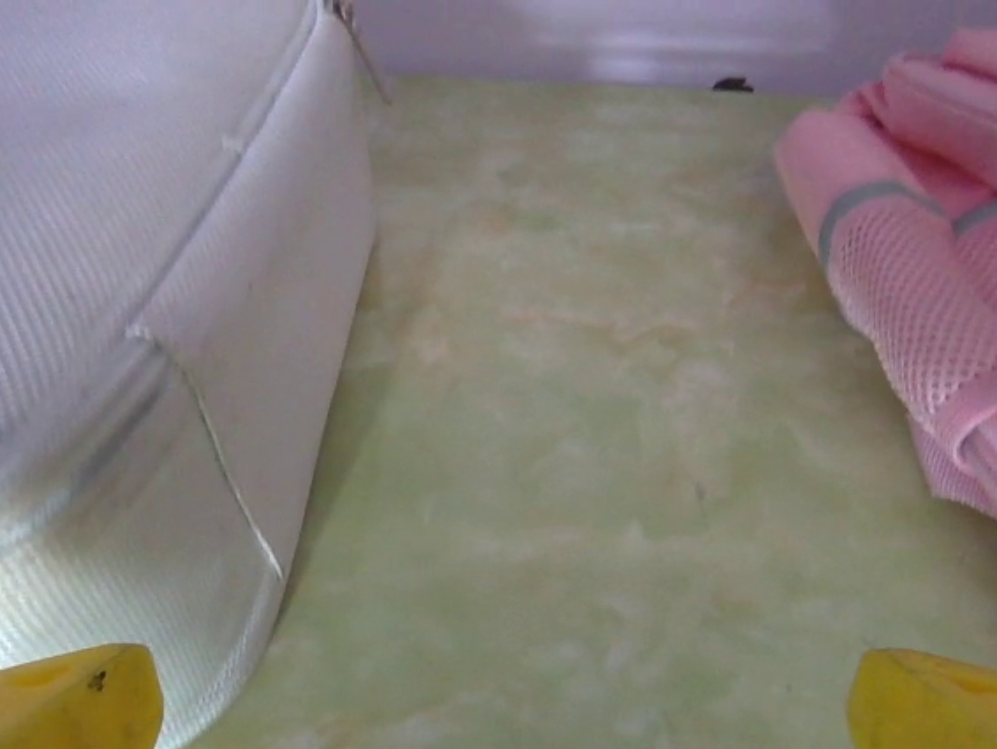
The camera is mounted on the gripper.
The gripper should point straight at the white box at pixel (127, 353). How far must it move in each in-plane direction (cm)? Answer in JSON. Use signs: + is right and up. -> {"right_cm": -6.2, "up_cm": 2.7}
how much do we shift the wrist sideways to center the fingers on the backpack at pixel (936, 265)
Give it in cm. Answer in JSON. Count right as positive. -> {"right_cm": 12.8}
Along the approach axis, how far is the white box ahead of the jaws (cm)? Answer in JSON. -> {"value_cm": 3.5}
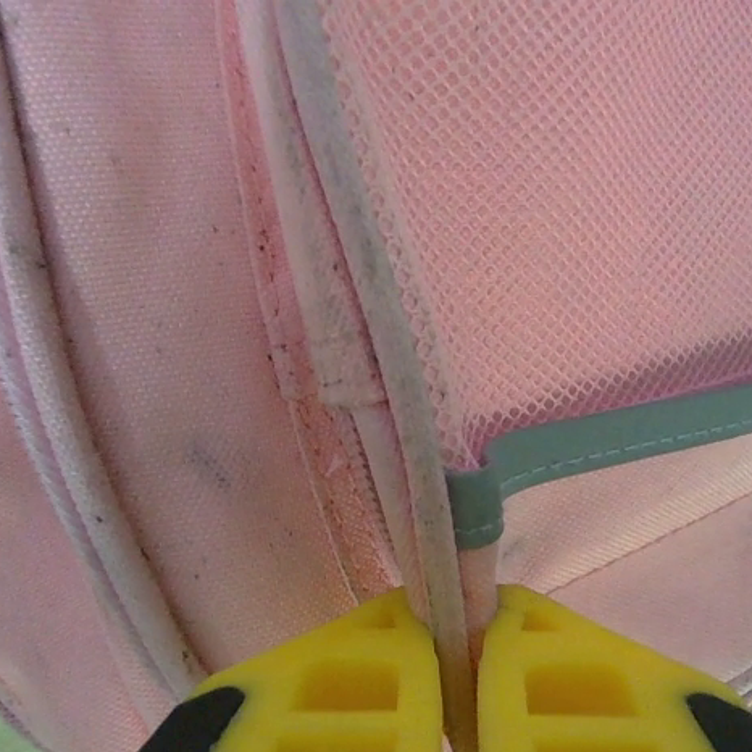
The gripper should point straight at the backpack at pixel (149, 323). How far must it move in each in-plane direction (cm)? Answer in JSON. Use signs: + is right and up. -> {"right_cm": -4.1, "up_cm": 4.0}
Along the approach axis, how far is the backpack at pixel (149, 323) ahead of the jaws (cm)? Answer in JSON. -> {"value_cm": 0.6}
